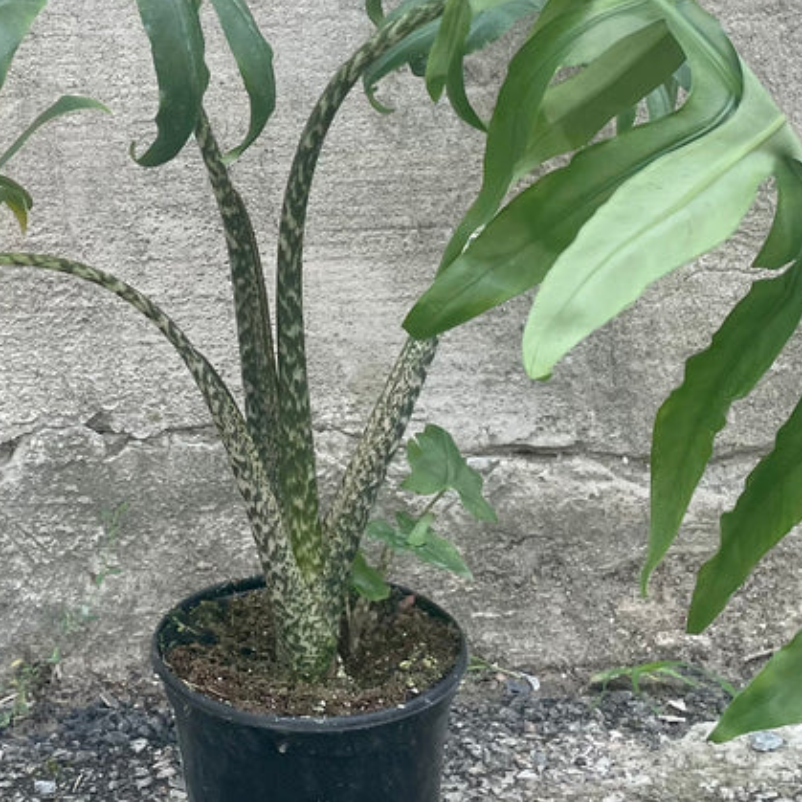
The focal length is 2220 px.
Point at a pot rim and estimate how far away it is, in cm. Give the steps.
Position in the image: (305, 718)
Edges: (150, 661), (456, 686)
Span in pixels = sqrt((456 - 150)^2 + (686 - 661)^2) = 307 px
Real span ≈ 19.7 cm
Distance = focal length * real span / span in pixels = 2220 * 19.7 / 307 = 142.5 cm
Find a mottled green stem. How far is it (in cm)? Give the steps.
Position in the image: (293, 295)
Edges: (334, 646), (399, 12)
Span in pixels = sqrt((399 - 334)^2 + (646 - 12)^2) = 637 px
Real span ≈ 41.8 cm
Distance = focal length * real span / span in pixels = 2220 * 41.8 / 637 = 145.7 cm
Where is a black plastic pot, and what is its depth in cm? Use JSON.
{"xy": [307, 795], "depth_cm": 143.5}
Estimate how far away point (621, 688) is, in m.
1.738
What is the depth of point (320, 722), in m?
1.405
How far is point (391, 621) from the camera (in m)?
1.569
